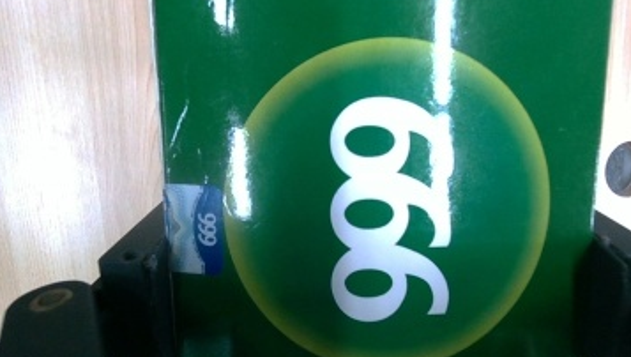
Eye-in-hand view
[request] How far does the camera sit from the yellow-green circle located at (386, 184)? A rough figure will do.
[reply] About 7 cm from the camera.
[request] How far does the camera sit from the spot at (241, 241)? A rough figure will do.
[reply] About 7 cm from the camera.
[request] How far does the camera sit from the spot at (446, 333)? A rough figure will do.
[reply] About 7 cm from the camera.
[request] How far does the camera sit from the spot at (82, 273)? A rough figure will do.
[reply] About 28 cm from the camera.
